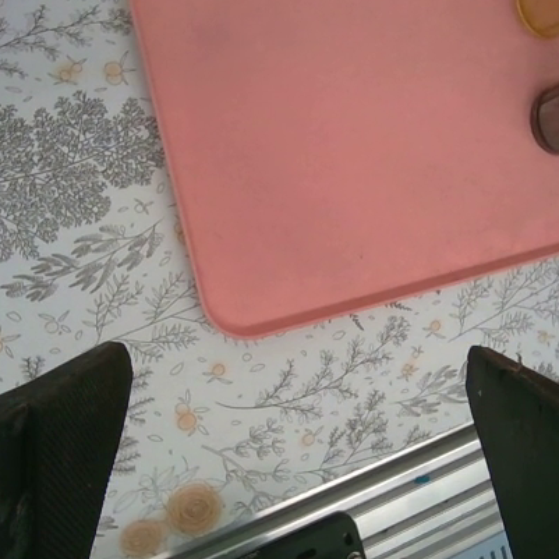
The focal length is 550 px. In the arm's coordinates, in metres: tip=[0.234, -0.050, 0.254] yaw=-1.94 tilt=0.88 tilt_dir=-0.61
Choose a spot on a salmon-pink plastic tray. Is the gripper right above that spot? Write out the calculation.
Salmon-pink plastic tray: pixel (345, 94)
Going straight down, the gripper lands at: (204, 304)
Offset right in the image ≈ 0.106 m
Offset up in the image ≈ 0.156 m
Image right, in the arm's axes = (cos(yaw), sin(yaw)) = (cos(-1.94), sin(-1.94)) = (-0.361, -0.933)
Image up, in the arm's axes = (-sin(yaw), cos(yaw)) = (0.933, -0.361)
Move = offset right × image right + offset up × image up = 0.106 × (-0.361, -0.933) + 0.156 × (0.933, -0.361) = (0.107, -0.155) m
Goal = tip + move = (0.234, -0.050) + (0.107, -0.155) = (0.341, -0.205) m
Length of the move = √(0.107² + (-0.155)²) = 0.188 m
Lined up (within 0.02 m)? 0.188 ≥ 0.02, so no
